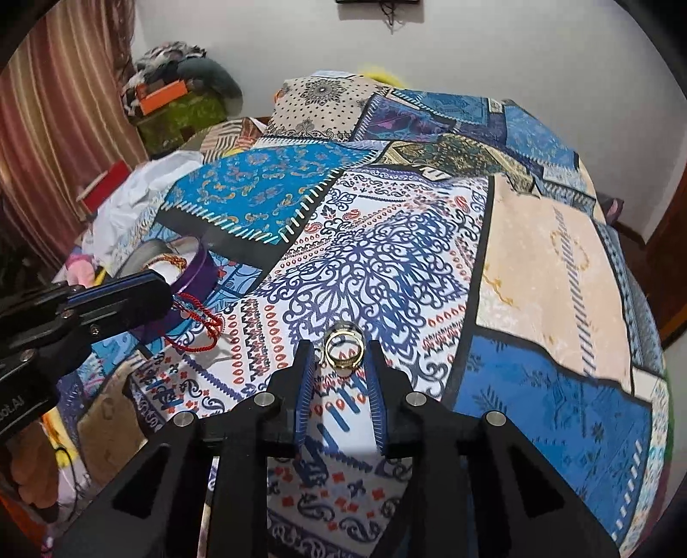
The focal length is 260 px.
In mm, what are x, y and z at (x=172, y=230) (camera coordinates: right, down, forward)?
(-187, -62, 262)

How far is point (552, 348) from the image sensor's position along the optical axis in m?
0.12

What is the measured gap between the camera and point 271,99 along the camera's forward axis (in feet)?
4.33

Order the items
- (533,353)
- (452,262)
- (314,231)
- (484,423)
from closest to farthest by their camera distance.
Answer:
(484,423)
(533,353)
(452,262)
(314,231)

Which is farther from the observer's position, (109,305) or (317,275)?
(317,275)

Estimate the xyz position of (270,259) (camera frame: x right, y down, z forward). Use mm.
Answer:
(-57, -21, 228)

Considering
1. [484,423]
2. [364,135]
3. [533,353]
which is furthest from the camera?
[364,135]

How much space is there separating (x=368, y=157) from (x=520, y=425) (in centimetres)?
37.9

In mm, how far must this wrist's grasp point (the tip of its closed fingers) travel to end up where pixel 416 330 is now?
43

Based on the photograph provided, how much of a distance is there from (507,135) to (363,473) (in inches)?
26.59

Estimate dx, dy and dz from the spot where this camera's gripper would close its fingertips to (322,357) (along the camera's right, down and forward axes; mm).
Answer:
(-7, 1, 1)

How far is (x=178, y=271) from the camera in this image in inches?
7.93

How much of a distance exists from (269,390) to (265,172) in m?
0.30

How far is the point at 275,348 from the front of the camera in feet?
0.45

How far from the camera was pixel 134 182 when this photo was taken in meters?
0.64

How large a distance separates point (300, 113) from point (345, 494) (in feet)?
2.07

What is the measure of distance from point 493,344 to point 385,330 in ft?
0.20

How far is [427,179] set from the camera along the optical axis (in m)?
0.27

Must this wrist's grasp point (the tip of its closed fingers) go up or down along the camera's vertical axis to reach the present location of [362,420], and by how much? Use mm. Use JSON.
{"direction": "down", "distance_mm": 23}

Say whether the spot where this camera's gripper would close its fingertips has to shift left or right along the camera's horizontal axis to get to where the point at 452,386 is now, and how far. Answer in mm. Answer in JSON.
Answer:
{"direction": "right", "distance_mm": 55}

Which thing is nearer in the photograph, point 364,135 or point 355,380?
point 355,380

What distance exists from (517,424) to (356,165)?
0.34 metres

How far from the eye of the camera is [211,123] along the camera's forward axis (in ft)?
4.37

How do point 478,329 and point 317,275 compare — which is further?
point 317,275

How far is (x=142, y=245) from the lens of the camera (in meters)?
0.22

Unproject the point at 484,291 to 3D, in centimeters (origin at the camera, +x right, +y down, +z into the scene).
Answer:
(9.2, 0.4, 14.5)

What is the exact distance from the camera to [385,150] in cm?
37.4
